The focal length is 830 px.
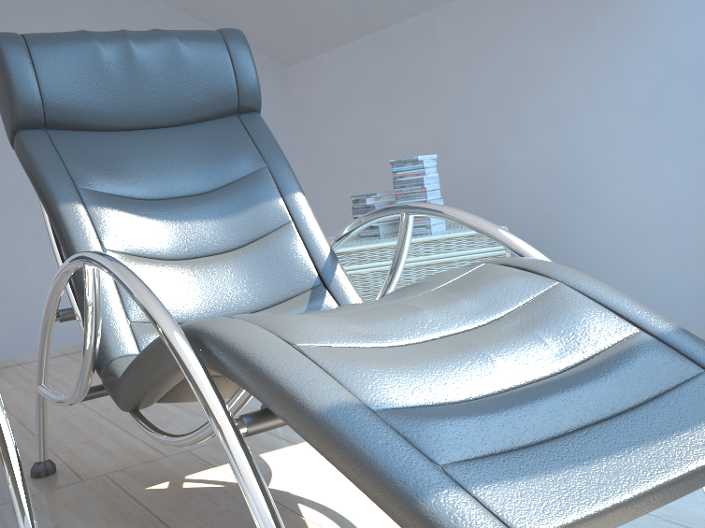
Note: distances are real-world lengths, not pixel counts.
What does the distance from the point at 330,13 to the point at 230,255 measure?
101 inches

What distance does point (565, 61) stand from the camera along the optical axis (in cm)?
338

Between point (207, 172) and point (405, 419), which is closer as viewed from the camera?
point (405, 419)

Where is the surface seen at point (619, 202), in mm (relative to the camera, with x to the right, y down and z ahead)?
(1036, -239, 3261)

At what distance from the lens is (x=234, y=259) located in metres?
2.13

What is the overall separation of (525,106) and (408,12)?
88 cm

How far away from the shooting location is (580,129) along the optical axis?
3.37 metres

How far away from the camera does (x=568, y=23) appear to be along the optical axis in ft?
10.9

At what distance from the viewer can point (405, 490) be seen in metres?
0.91

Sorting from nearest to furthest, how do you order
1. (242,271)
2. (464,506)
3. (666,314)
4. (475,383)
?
(464,506) < (475,383) < (242,271) < (666,314)

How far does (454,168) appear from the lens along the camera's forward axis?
4.05 m

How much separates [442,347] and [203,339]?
1.19 feet

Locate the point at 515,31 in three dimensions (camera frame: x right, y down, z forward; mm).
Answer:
(695, -992, 3573)

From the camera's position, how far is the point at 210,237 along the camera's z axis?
214cm

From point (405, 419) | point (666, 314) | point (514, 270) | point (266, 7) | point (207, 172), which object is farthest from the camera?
point (266, 7)

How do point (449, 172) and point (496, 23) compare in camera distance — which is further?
point (449, 172)

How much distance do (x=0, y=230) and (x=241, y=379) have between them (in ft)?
11.9

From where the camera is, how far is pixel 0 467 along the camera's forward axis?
2.54 metres

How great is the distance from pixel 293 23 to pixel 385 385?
3.81 meters

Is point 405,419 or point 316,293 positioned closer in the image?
point 405,419

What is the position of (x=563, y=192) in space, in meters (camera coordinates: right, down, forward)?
(0.88, -0.30, 3.49)

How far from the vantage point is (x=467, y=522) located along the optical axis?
873 millimetres

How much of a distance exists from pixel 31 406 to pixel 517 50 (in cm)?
253
